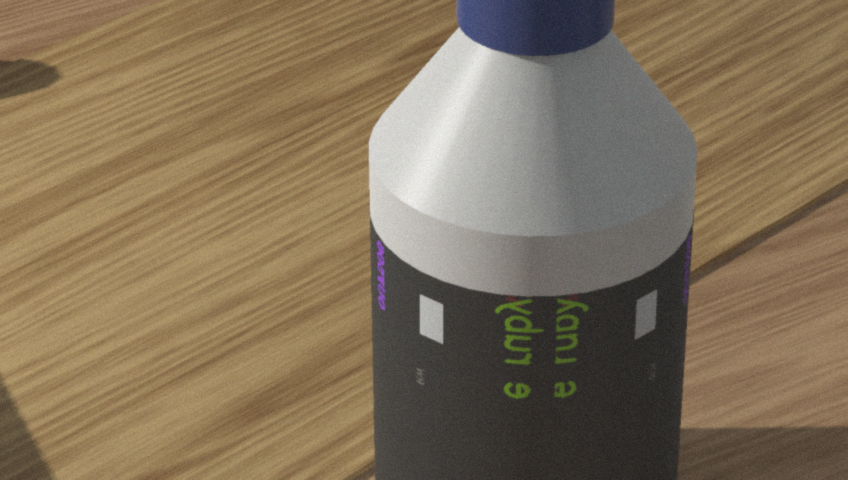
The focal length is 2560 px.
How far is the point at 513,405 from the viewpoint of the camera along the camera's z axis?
498 mm

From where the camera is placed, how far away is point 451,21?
2.434 feet

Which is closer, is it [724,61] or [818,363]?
[818,363]

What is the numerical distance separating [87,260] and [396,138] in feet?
0.547

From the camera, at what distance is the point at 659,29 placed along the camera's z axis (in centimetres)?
73.7

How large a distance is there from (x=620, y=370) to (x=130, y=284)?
0.562 feet

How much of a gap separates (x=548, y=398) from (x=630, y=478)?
3.1 centimetres

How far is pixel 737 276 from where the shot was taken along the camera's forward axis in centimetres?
63.4

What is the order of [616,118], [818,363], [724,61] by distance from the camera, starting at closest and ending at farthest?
[616,118], [818,363], [724,61]

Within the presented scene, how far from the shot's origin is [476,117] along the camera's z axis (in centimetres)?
48.0

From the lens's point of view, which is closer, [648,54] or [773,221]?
[773,221]

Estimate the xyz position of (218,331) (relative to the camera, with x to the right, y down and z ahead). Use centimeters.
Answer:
(-4.9, 2.2, 61.2)

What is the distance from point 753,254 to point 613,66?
6.62 inches

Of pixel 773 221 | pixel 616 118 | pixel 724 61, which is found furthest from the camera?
pixel 724 61

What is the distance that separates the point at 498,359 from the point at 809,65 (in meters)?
0.256

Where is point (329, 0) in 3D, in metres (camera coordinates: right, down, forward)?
(-0.028, -0.070, 0.753)

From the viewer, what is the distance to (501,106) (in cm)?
47.8

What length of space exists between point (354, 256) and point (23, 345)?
3.40 inches

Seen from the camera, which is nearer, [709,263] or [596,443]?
[596,443]

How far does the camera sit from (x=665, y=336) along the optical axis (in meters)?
0.505

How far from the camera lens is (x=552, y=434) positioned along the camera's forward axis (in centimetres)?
50.2

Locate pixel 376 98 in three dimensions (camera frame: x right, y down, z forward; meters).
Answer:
(-0.013, -0.039, 0.705)

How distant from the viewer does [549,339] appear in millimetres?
489
